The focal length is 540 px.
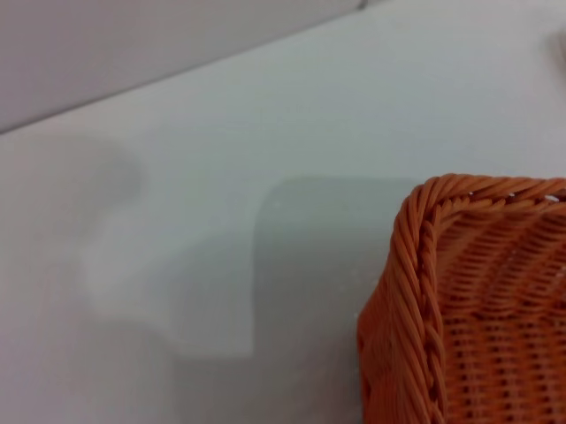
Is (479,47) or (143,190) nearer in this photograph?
(143,190)

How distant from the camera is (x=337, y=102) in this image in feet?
1.05

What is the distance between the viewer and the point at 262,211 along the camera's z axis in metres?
0.28

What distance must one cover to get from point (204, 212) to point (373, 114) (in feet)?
0.40

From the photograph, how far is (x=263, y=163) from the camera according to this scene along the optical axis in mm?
293

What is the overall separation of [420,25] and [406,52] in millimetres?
25

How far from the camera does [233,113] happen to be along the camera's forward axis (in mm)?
298

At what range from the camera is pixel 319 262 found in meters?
0.28

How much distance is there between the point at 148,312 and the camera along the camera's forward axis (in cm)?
25.3

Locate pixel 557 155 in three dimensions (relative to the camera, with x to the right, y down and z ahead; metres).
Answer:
(0.179, -0.038, 0.347)

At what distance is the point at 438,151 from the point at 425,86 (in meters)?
0.05

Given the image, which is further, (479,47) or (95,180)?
(479,47)

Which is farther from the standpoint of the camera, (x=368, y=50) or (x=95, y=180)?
(x=368, y=50)

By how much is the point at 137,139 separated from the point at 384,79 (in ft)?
0.51

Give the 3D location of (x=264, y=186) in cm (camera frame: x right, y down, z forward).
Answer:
(-0.7, -1.5, 28.9)

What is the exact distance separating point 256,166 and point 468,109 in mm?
145

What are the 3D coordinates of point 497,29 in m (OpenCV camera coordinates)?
(0.150, -0.126, 0.371)

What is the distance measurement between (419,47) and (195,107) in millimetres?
155

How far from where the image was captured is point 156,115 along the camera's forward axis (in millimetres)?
286

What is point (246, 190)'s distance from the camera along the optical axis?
28.5cm

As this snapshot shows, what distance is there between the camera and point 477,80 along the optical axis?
0.35 metres
